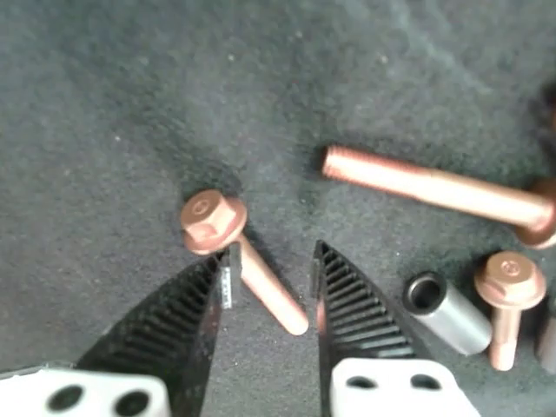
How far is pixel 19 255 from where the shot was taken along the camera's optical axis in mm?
149

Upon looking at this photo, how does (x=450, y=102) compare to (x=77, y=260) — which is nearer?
(x=450, y=102)

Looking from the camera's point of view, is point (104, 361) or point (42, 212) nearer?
point (104, 361)

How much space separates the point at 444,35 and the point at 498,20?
1.1cm

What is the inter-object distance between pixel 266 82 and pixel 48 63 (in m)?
0.057

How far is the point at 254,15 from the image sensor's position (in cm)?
9.0

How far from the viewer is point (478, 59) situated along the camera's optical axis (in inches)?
3.59

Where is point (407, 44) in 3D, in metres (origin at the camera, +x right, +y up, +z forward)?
(0.031, 0.036, 0.090)

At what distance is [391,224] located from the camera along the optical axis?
122 millimetres

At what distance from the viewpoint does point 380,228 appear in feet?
0.403

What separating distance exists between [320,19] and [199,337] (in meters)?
0.078

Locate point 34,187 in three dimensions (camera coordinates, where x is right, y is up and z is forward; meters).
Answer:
(-0.077, 0.005, 0.129)

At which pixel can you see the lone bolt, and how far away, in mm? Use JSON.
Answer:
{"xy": [248, 270], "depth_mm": 131}

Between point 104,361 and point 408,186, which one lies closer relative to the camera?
point 104,361

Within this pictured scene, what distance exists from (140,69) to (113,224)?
57 mm

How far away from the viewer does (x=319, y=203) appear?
0.120 m

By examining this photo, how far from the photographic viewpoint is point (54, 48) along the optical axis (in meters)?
0.100

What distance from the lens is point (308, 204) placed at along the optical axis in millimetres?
121
